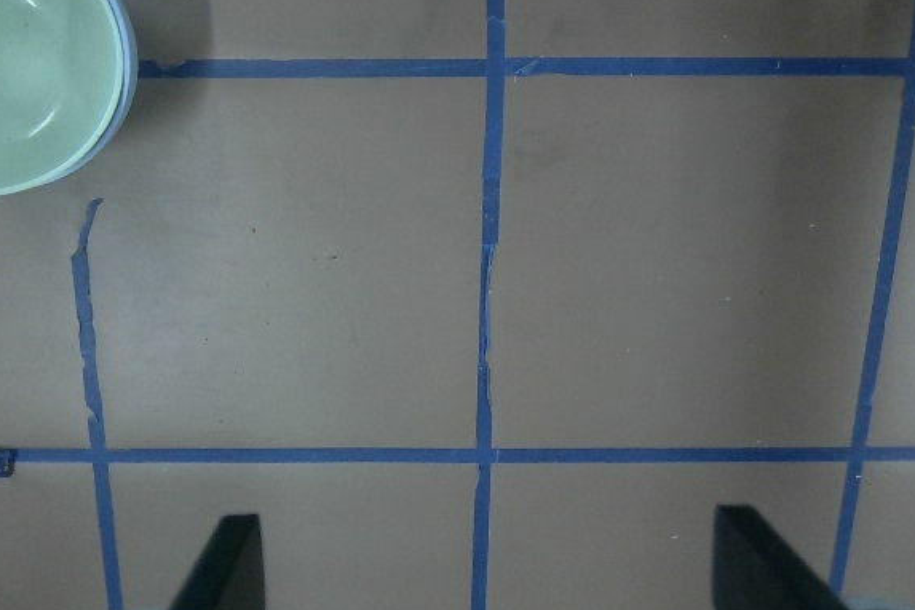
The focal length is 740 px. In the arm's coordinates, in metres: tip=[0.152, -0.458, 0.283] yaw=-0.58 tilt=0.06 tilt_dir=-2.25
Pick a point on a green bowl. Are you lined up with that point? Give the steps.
Green bowl: at (3, 50)
Spot straight below the gripper: (451, 274)
Offset right in the image: about -0.244 m
Offset up in the image: about 0.135 m
Image right, in the arm's axes = (cos(yaw), sin(yaw)) = (cos(-0.58), sin(-0.58)) = (0.836, -0.548)
Image up, in the arm's axes = (-sin(yaw), cos(yaw)) = (0.548, 0.836)
Move = offset right * image right + offset up * image up = -0.244 * (0.836, -0.548) + 0.135 * (0.548, 0.836) = (-0.130, 0.247) m
New position = tip + move = (0.152, -0.458) + (-0.130, 0.247) = (0.022, -0.211) m
Distance to move = sqrt((-0.130)^2 + 0.247^2) = 0.279 m
Lined up (within 0.02 m)? 0.279 >= 0.02, so no
